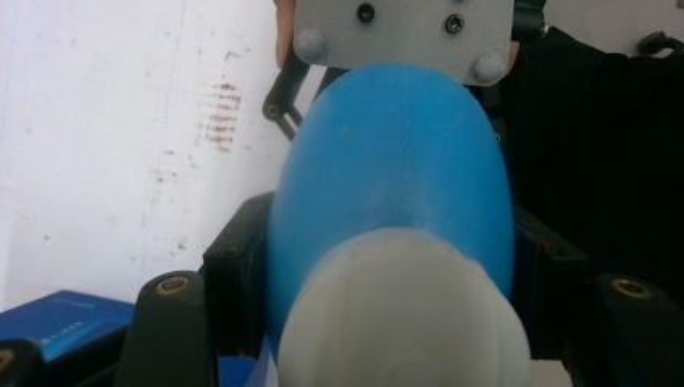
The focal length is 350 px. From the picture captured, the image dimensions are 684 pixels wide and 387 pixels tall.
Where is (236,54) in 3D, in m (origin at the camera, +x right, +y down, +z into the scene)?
(-0.112, -0.148, 0.369)

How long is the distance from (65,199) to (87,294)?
110 millimetres

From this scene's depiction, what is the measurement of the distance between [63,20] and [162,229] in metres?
0.248

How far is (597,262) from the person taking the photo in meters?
0.421

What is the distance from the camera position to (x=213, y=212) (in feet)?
1.251

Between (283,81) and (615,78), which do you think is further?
(615,78)

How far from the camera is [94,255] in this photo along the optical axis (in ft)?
1.284

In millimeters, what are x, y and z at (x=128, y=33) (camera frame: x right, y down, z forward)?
(-230, -173, 372)

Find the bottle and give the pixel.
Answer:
(391,186)

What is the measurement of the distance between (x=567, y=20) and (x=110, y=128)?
45.42 inches

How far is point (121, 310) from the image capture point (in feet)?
1.219

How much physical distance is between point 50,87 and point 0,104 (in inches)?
2.35

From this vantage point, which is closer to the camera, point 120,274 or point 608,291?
point 608,291

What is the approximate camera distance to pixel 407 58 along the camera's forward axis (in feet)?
0.436

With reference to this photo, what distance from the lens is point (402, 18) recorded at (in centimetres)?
12.9

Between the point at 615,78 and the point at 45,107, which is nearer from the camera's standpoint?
the point at 45,107

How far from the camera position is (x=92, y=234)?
1.280ft

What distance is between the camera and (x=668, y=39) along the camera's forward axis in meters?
0.954
